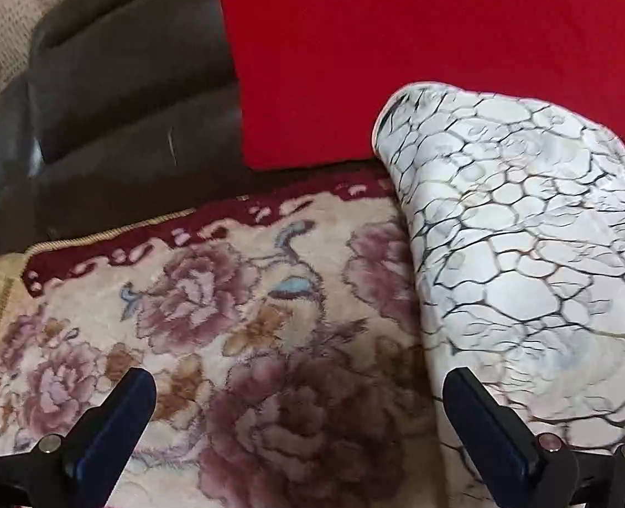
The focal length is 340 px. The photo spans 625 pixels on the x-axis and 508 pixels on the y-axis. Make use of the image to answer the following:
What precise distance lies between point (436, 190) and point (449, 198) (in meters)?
0.013

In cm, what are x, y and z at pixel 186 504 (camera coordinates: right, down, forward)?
(-8.6, 17.4, 17.6)

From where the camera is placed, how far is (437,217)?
215mm

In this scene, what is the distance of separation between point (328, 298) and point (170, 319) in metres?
0.157

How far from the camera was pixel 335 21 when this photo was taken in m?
0.395

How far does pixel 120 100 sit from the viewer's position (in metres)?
0.482

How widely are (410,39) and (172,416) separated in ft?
1.745

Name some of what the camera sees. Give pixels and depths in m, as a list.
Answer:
- white garment [546, 279]: 0.155 m
- floral blanket [242, 334]: 0.268 m
- red cloth [437, 30]: 0.394 m

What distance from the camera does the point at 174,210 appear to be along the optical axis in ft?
1.556

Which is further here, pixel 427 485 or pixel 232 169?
pixel 232 169

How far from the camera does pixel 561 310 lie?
140 millimetres

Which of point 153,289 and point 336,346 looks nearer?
point 336,346

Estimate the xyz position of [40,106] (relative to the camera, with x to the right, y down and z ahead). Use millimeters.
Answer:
(-570, -326, 494)

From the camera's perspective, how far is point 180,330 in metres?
0.290

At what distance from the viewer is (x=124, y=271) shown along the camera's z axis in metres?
0.384

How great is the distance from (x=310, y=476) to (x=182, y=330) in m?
0.178

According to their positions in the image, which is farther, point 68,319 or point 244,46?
point 244,46

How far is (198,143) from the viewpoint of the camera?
44.8cm
